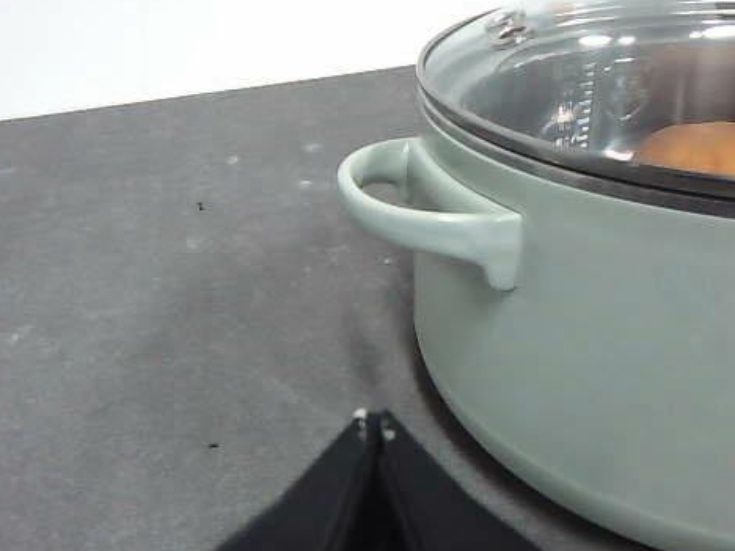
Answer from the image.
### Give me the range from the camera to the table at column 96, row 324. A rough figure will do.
15 inches or so.

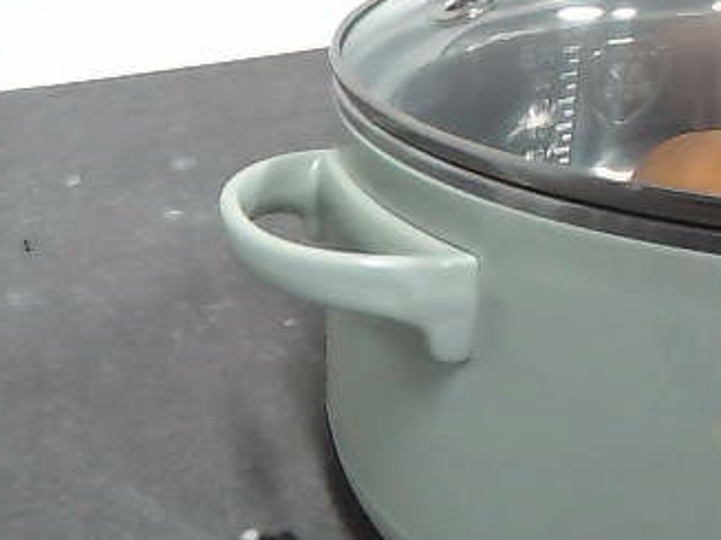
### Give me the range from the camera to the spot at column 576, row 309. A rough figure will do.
8 inches or so.

